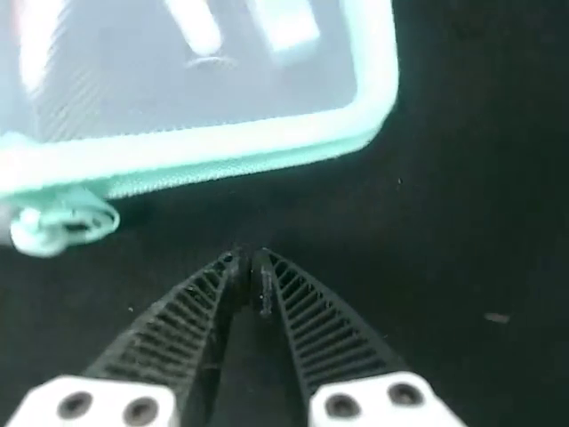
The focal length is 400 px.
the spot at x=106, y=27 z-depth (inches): 6
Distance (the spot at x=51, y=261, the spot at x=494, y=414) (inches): 7
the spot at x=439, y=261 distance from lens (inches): 6
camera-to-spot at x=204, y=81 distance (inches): 6
